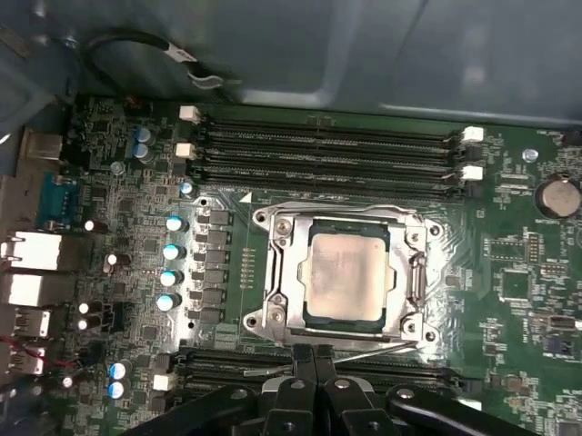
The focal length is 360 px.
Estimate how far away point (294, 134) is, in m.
0.20
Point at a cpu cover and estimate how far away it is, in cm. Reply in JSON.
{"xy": [296, 259], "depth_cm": 18.7}
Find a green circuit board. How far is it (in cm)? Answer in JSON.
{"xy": [546, 301], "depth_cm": 19.1}
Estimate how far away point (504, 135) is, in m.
0.20
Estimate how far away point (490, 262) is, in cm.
19.3
